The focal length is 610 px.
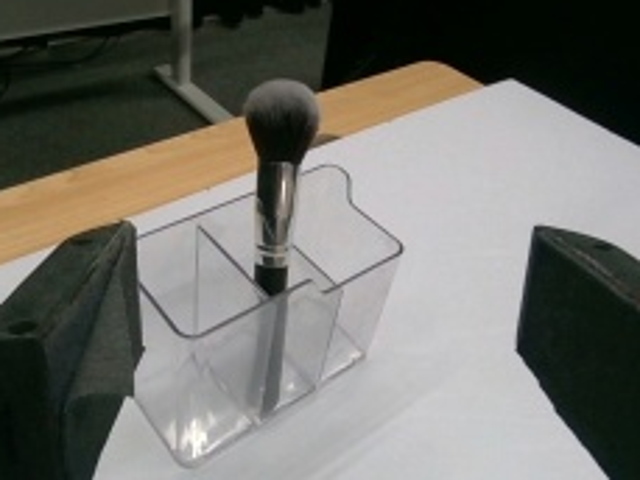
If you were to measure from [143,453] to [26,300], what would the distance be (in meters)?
0.246

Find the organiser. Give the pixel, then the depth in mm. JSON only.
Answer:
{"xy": [266, 316], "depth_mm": 246}

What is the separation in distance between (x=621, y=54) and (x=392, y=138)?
573mm

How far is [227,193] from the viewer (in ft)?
1.482

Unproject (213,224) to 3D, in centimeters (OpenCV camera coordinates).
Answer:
(-5.1, -0.7, 28.4)

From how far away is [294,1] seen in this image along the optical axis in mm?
2495

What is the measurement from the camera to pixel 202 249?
0.280m

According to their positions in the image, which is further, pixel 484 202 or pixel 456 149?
pixel 456 149

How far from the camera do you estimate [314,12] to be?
258.9 centimetres

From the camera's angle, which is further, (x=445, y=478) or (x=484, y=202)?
(x=484, y=202)

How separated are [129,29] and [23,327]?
229.8 cm

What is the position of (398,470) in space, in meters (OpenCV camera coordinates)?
(0.038, 0.116, 0.308)

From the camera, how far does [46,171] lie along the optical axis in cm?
150.5

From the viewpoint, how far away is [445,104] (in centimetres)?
60.8

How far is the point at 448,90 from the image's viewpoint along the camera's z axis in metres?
0.681

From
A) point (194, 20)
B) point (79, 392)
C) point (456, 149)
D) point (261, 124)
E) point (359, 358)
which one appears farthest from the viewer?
point (194, 20)

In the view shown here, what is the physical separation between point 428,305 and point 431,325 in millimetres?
16

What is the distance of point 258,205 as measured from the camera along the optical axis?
0.287 meters
